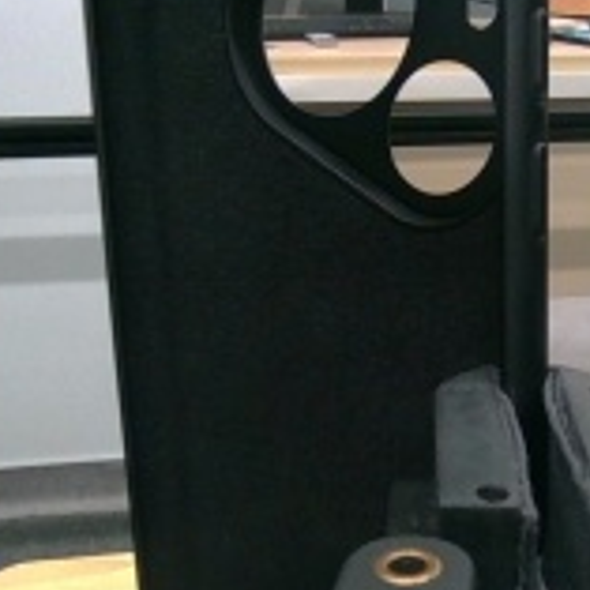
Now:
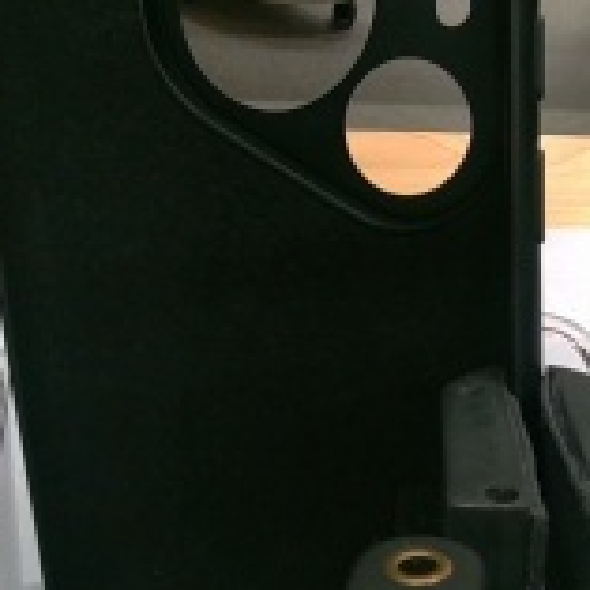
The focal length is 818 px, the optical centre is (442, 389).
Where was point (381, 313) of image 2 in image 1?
moved
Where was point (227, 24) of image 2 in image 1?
hidden
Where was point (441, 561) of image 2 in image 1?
on the gripper
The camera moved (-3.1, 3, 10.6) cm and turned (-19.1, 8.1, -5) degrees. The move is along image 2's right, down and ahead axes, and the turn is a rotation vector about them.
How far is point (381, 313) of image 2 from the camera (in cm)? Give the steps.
Same point in image 1: it moved, so can't triangulate
Estimated depth: about 10.4 cm
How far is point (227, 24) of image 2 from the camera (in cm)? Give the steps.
Same point in image 1: hidden, so can't triangulate
Estimated depth: about 160.5 cm
